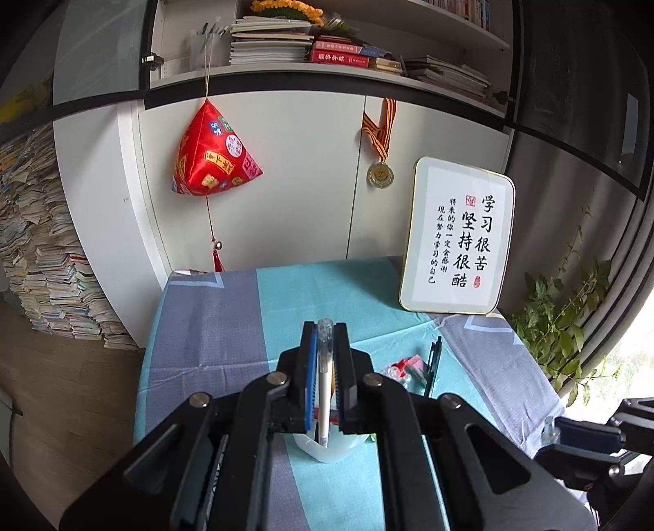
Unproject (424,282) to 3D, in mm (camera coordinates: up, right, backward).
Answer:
(-24, 148, -367)

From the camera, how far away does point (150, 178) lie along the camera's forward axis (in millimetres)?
457

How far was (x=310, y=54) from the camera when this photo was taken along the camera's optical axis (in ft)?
1.334

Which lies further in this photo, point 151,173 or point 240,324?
point 151,173

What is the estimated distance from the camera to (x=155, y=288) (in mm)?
576

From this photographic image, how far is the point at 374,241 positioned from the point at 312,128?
0.365 m

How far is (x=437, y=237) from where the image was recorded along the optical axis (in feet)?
1.154

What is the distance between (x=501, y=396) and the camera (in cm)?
25.2

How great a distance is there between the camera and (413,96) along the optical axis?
49.5 centimetres

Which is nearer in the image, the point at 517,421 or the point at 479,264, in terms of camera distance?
the point at 517,421

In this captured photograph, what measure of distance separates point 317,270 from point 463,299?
258 mm

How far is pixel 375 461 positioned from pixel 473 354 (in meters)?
0.213

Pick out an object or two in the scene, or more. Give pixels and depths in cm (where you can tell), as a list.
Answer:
- translucent pen cup [327, 449]
- white pen [325, 392]: 11.4 cm

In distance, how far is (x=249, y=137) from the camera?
18.53 inches

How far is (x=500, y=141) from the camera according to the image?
1.923ft

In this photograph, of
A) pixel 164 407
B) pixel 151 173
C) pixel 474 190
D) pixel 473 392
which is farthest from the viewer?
pixel 151 173

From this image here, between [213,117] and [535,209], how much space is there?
93.1 cm

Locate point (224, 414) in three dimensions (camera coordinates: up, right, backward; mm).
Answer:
(-45, -32, -62)
